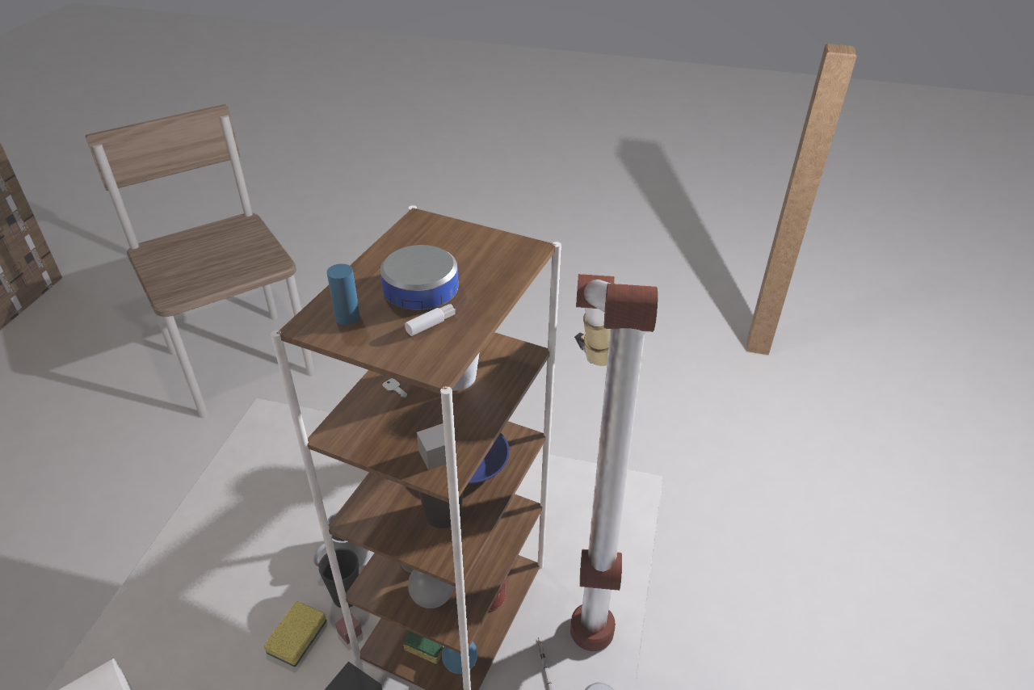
- what is distance of the block @ x=432, y=446 to the camera
(A) 0.88 m
(B) 1.68 m
(C) 6.13 m
(D) 3.21 m
- (A) 0.88 m
- Camera distance of point x=31, y=75?
(A) 21.44 m
(B) 4.78 m
(C) 10.12 m
(D) 45.40 m
- (B) 4.78 m
- Distance from point x=275, y=628 to the can @ x=419, y=277?
(A) 0.78 m
(B) 0.37 m
(C) 1.67 m
- (A) 0.78 m
- Work out how far the plug @ x=429, y=319 is from the camera's viewpoint.
(A) 0.45 m
(B) 0.25 m
(C) 0.81 m
(D) 0.14 m
- (C) 0.81 m
- Can you tell if the can @ x=419, y=277 is more than 2 m away from the camera?
(A) No
(B) Yes
- (A) No
- Report the depth difference of point x=145, y=24 with respect to the sponge @ x=295, y=633.
(A) 4.23 m
(B) 2.04 m
- (A) 4.23 m
- What's the distance to point x=870, y=264 from the camera position?
(A) 4.78 m
(B) 3.30 m
- (B) 3.30 m
- Estimate depth: point x=301, y=530.
(A) 0.97 m
(B) 1.45 m
- (B) 1.45 m
